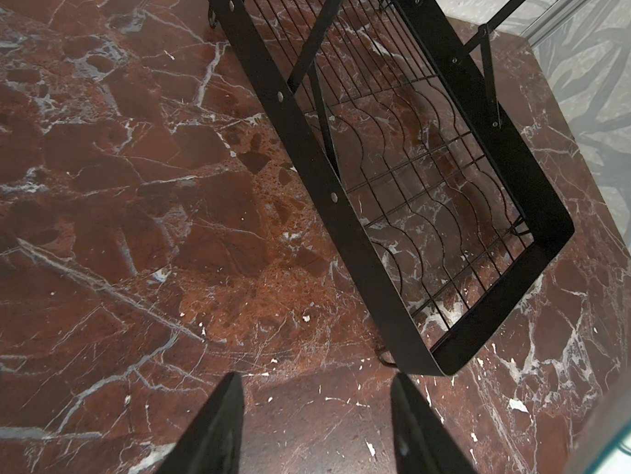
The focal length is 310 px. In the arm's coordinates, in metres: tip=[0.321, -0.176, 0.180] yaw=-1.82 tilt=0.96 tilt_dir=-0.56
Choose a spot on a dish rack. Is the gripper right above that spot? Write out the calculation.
Dish rack: pixel (444, 214)
Where the gripper would land: (232, 377)
Gap right in the picture ≈ 0.242 m
Gap up in the picture ≈ 0.170 m
Picture right, in the arm's axes = (cos(yaw), sin(yaw)) = (cos(-1.82), sin(-1.82)) = (-0.247, -0.969)
Picture up, in the arm's axes = (-sin(yaw), cos(yaw)) = (0.969, -0.247)
Move = gap right × picture right + gap up × picture up = 0.242 × (-0.247, -0.969) + 0.170 × (0.969, -0.247) = (0.105, -0.276) m
Target = tip + move = (0.321, -0.176) + (0.105, -0.276) = (0.426, -0.452) m
Length of the move = √(0.105² + (-0.276)²) = 0.295 m
Lined up (within 0.02 m)? 0.295 ≥ 0.02, so no
